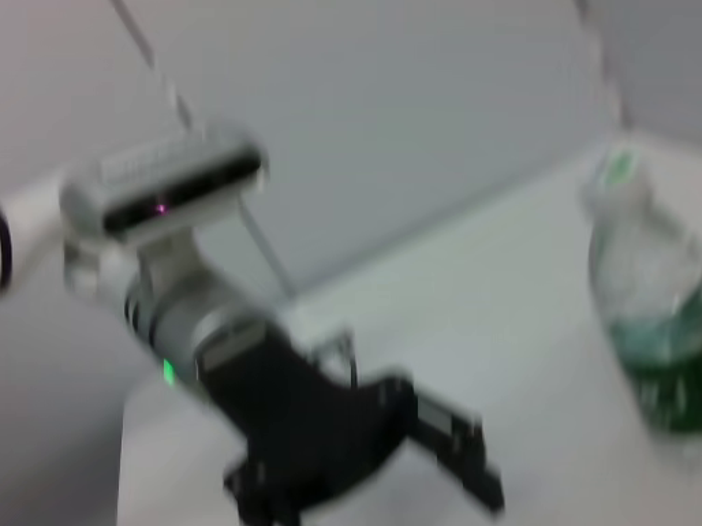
From the lens, the spot at pixel (x=3, y=237) is about 455 millimetres away.
The spot at pixel (x=38, y=312) has a depth from the camera of 816 millimetres.
In this image, the depth of the spot at pixel (x=118, y=231) is roughly 355 millimetres.
The z-distance from the camera to the spot at pixel (x=287, y=114) is 808 millimetres.
The camera is separated from the spot at pixel (x=19, y=482) by 876 millimetres.
